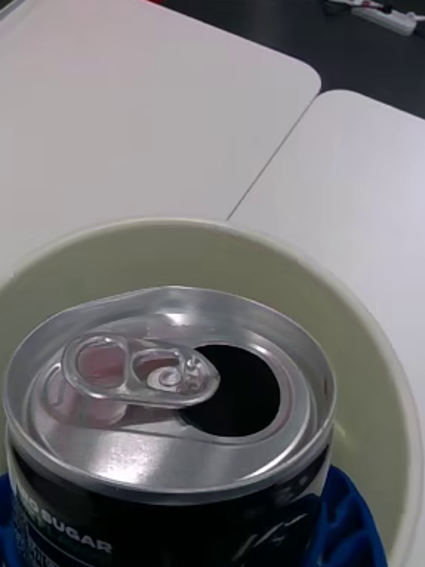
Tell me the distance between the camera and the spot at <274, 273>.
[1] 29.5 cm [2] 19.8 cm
1

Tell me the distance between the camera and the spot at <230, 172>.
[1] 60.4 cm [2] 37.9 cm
1

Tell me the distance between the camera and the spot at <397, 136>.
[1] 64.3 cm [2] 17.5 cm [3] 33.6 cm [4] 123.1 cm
1

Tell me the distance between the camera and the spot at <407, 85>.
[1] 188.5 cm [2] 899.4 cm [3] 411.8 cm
1

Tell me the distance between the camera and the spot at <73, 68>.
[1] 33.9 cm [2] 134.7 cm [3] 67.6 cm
3

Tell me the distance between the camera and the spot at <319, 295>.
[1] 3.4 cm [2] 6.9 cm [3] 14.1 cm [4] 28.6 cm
4

